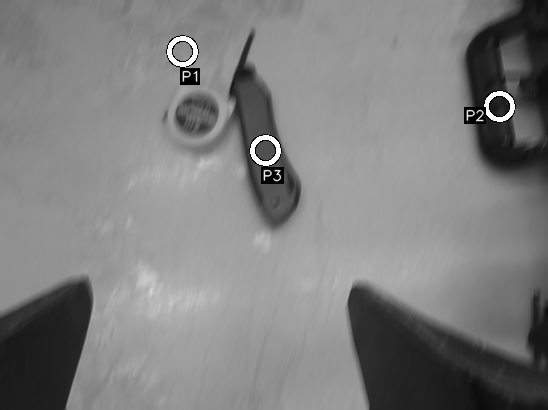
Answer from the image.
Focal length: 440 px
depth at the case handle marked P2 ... 40.3 cm
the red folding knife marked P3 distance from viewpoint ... 39.2 cm
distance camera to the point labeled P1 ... 43.9 cm
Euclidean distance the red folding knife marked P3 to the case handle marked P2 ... 21.0 cm
